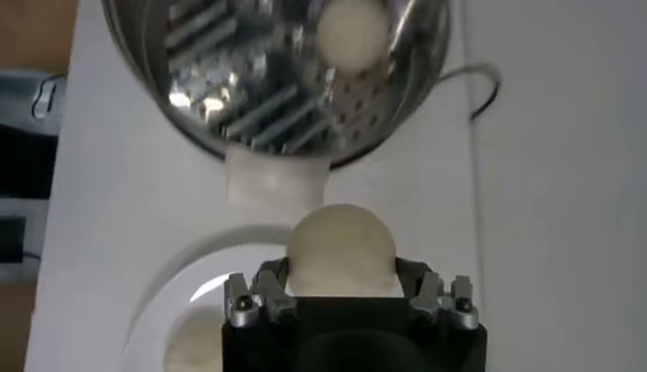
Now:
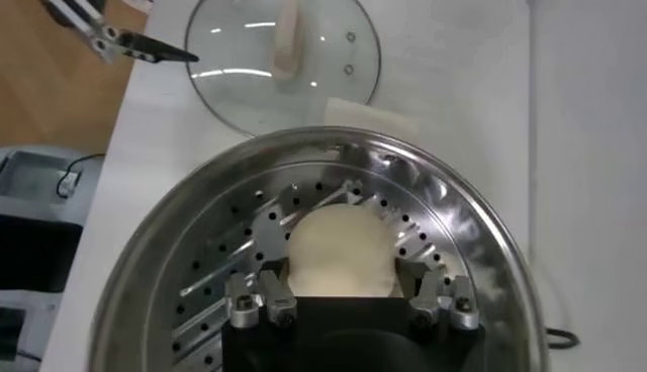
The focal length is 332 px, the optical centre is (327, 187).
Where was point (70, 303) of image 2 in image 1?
[74, 110]
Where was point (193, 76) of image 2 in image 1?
out of view
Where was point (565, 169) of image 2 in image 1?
out of view
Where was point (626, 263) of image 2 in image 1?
[533, 63]
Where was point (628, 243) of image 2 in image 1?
[535, 48]
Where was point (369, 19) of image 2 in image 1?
out of view
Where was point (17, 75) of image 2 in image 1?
out of view
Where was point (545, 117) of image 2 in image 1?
out of view
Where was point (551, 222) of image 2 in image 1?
[472, 32]
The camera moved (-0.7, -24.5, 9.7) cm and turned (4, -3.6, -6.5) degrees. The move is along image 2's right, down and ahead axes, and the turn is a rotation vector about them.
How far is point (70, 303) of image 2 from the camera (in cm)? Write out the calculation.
Match in image 1: (74, 110)
Lens distortion: small
With the camera's turn undone = (74, 110) rotated by (-4, 3.6, 6.5) degrees = (117, 112)
Parallax in y = 112 − 303 = -191 px
Pixels from centre = 112 − 187 = -75 px
Depth = (focal length × move down − pixels from centre × move ahead) / parallax = (332 × (-24.5) − (-75) × 9.7) / (-191) = (-8134 − (-727.5)) / (-191) = -7406.5 / (-191) = 38.8 cm
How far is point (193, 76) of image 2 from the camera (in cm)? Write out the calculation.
Match in image 1: out of view, so can't triangulate
Depth by eye ≈ 45.9 cm
